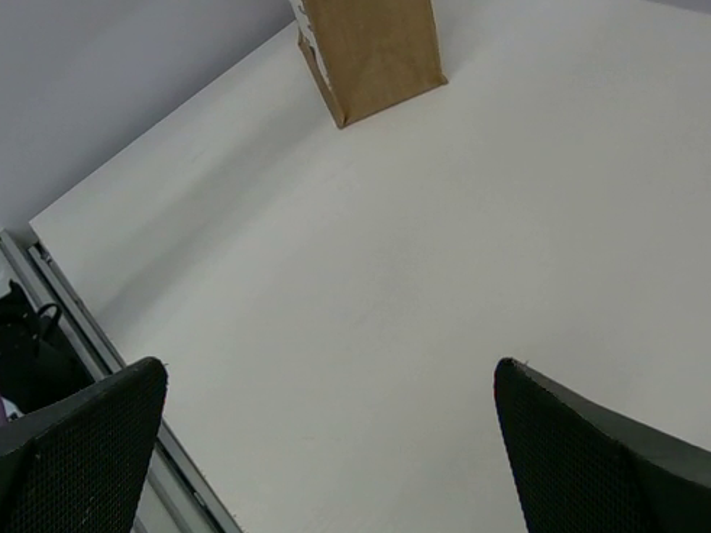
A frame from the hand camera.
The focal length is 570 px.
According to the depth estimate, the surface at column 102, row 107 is 764 mm from the camera.
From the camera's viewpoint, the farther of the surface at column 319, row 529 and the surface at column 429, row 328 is the surface at column 429, row 328.
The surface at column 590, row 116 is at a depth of 588 mm.
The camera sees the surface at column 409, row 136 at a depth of 643 mm.
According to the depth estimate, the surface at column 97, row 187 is 753 mm from the camera.
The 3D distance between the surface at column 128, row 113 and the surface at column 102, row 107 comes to 38 mm.
